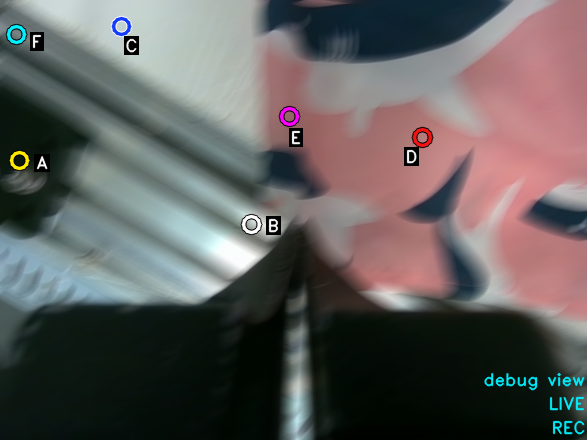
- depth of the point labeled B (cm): 20.0
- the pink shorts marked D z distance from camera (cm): 17.6
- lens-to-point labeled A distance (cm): 19.9
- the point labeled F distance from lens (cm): 19.5
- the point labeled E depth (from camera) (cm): 17.8
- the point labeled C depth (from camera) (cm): 18.7
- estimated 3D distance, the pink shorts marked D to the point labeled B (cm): 9.9
